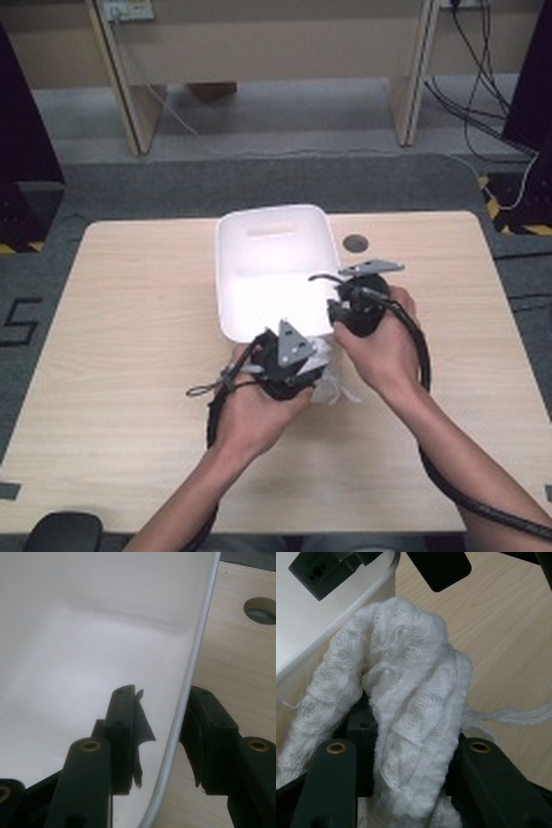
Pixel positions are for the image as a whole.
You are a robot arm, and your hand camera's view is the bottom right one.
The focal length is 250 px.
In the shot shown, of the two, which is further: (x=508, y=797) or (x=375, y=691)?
(x=375, y=691)

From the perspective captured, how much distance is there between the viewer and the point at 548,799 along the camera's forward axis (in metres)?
0.069

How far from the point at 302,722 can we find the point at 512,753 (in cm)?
18.0

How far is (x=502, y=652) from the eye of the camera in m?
0.273

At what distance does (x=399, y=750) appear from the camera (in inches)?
2.87

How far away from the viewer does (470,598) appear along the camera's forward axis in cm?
32.2

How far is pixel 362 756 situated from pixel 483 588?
314 millimetres

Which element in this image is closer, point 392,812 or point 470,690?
point 392,812

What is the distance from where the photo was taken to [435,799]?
0.232 feet

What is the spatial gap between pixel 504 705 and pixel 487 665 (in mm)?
46

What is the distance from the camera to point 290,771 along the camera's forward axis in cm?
7.7

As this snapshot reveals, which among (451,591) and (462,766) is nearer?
(462,766)

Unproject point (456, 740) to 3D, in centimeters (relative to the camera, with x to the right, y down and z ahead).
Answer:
(1.2, 1.5, 7.7)

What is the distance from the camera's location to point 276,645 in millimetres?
261

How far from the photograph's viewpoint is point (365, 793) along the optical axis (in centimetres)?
7.9

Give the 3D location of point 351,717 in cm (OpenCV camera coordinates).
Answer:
(-2.1, 0.9, 8.3)
